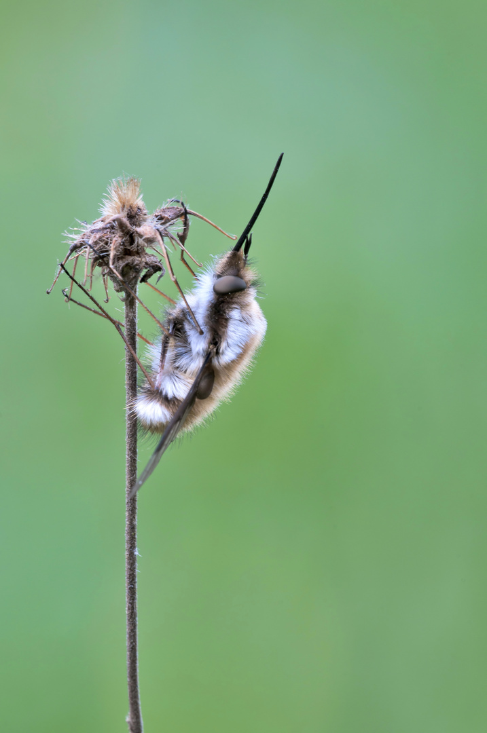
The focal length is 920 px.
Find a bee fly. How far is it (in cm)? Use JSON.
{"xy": [202, 347], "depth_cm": 5.4}
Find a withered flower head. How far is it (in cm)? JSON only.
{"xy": [128, 236], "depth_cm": 4.7}
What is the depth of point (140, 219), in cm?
4.8
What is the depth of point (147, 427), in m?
0.052
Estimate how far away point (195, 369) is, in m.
0.053
